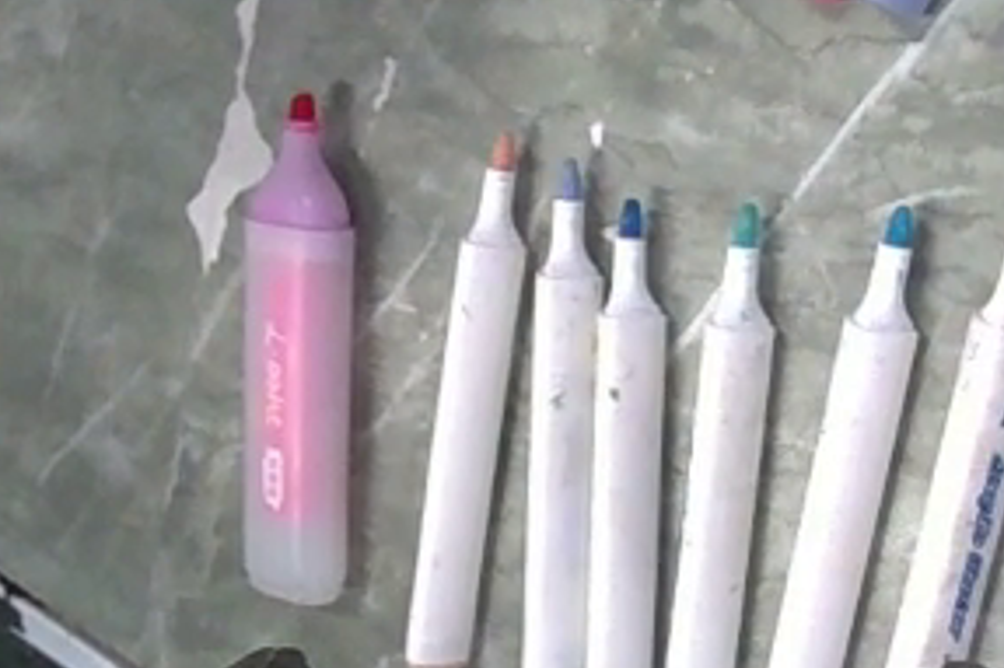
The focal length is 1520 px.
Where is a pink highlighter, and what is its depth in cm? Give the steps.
Location: (302, 246)
Opposite edges: (295, 603), (301, 96)
Size in pixels = sqrt((301 - 295)^2 + (603 - 96)^2) = 507 px
Actual size: about 10.3 cm
Distance = focal length * actual size / size in pixels = 1520 * 10.3 / 507 = 30.9 cm
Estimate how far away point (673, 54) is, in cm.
26.3
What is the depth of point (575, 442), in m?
0.282
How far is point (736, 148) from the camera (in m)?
0.261
